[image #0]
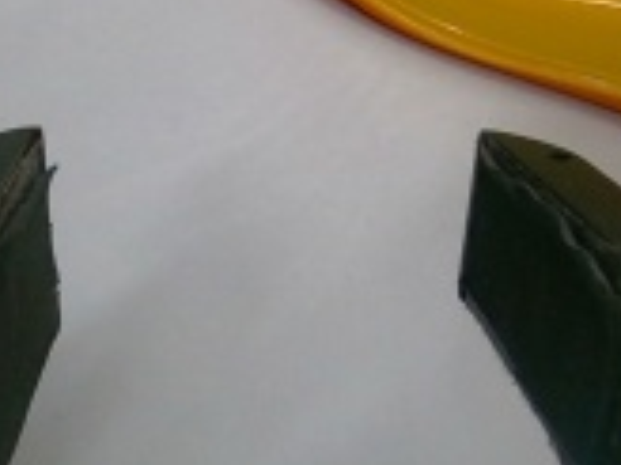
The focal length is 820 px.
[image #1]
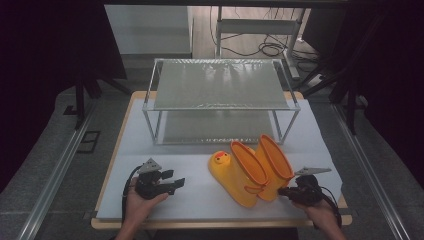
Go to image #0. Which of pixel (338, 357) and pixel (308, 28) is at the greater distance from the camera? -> It would be pixel (308, 28).
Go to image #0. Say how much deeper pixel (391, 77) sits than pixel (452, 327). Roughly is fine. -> Roughly 35 mm farther from the camera.
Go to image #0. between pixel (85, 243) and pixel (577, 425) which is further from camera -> Pixel (85, 243) is farther.
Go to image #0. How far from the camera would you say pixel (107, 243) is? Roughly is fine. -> Looks like 154 mm.
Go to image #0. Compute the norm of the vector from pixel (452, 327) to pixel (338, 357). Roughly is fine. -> Roughly 29 mm.
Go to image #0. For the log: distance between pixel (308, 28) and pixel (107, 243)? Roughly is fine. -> Around 87 mm.
